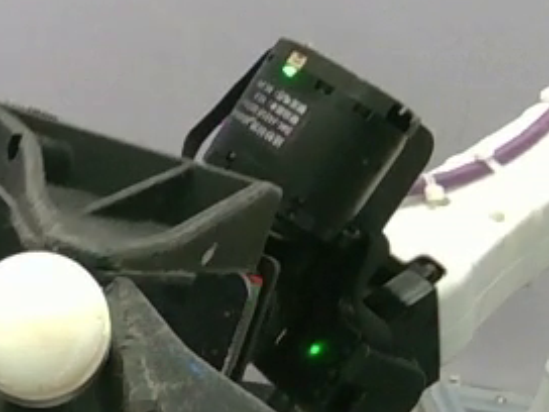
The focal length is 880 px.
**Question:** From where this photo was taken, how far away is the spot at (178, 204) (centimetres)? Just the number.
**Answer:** 21.5

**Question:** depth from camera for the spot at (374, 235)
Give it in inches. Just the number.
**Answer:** 13.2

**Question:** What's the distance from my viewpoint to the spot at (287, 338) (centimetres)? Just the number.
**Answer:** 33.8

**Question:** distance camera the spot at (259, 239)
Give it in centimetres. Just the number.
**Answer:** 21.5

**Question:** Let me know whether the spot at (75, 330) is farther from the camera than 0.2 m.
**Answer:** No

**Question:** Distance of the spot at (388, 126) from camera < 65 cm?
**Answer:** Yes

